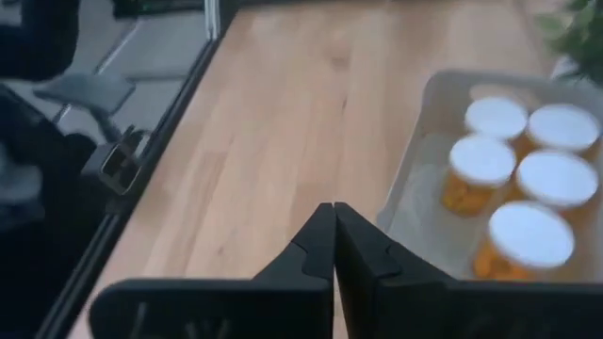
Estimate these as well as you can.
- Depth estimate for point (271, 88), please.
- 45.5cm
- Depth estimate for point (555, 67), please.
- 28.1cm
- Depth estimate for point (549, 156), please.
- 23.0cm
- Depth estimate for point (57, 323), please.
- 28.8cm
